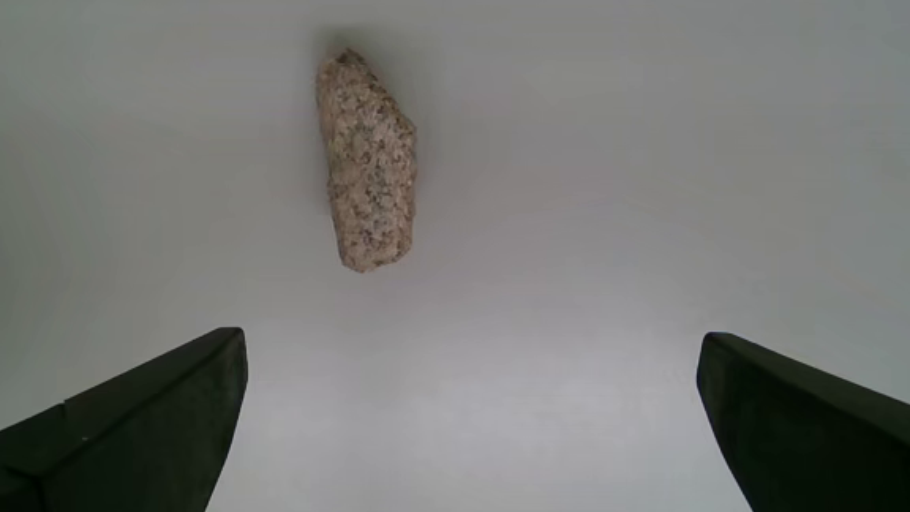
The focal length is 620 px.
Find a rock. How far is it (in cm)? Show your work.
Pixel: (370, 138)
Endpoints: (358, 56), (384, 263)
Size in pixels = √((384 - 358)² + (263 - 56)²) = 209 px
Actual size ≈ 6.7 cm
Distance = focal length × actual size / size in pixels = 620 × 6.7 / 209 = 19.9 cm
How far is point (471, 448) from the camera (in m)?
0.254
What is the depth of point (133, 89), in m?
0.210
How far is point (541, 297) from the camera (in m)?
0.239
